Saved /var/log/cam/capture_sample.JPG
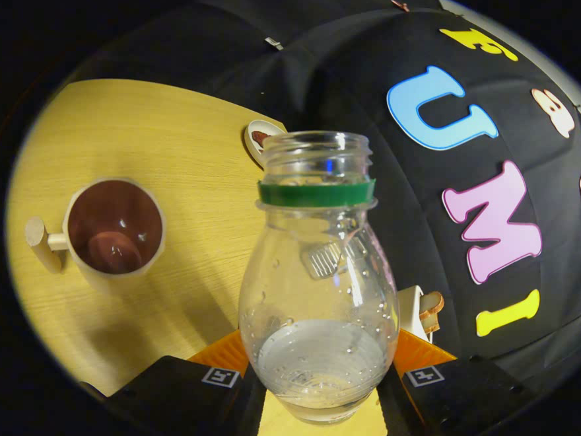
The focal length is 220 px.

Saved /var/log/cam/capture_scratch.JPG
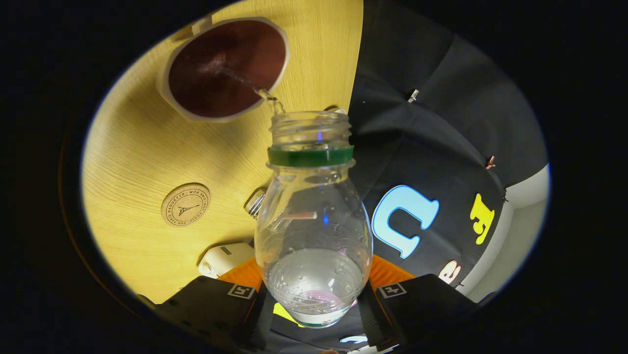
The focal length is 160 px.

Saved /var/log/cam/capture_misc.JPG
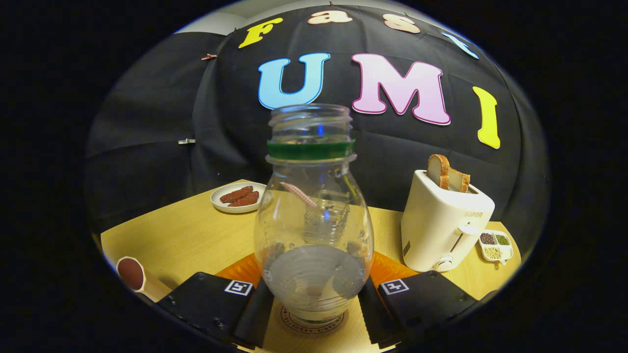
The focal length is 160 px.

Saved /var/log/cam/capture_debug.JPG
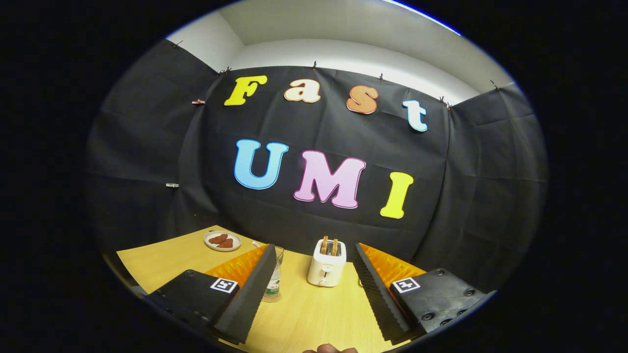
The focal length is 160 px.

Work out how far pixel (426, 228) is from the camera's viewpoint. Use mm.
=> 801 mm
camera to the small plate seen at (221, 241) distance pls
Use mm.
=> 674 mm
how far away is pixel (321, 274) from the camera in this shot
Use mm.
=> 487 mm
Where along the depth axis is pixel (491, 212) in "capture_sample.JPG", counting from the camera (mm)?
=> 416 mm
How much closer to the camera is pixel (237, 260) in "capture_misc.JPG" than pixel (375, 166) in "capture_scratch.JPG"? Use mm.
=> 470 mm
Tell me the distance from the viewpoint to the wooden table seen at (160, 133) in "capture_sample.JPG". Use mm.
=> 346 mm
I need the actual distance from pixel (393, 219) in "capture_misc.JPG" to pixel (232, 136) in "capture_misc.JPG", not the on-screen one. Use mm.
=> 840 mm
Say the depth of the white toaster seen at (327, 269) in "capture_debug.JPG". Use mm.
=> 481 mm
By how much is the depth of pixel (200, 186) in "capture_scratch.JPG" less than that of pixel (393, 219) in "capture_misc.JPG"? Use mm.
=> 179 mm
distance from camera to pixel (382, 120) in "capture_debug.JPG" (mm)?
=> 819 mm
